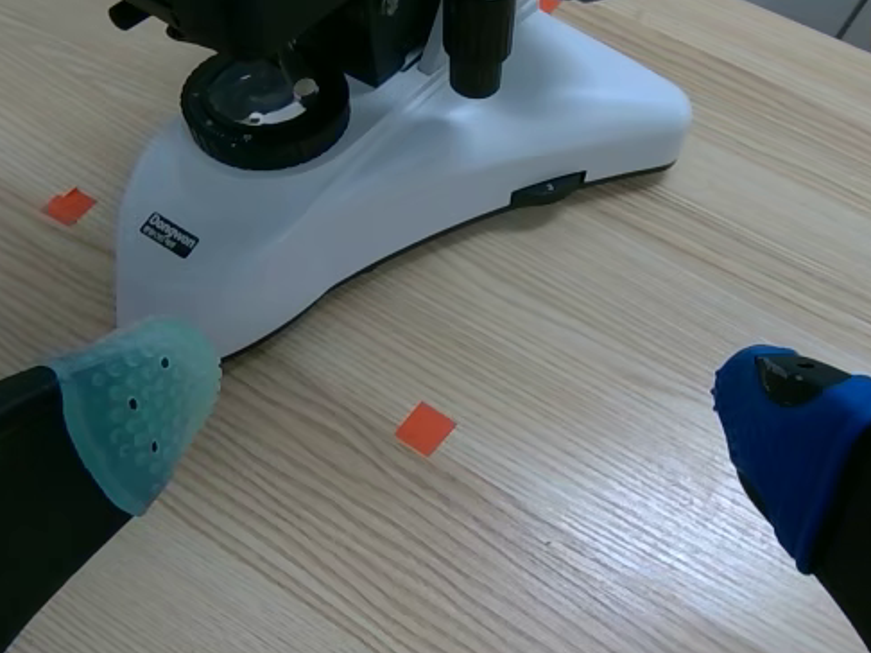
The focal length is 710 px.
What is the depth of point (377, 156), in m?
0.291
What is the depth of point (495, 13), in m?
0.252
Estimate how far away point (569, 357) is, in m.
0.325
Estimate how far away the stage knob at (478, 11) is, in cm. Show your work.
Actual span ≈ 2.6 cm
Opposite edges: (443, 9), (514, 14)
Span in pixels = √((514 − 443)² + (14 − 9)²) = 71 px
Depth = focal length × actual span / span in pixels = 710 × 2.6 / 71 = 26.0 cm
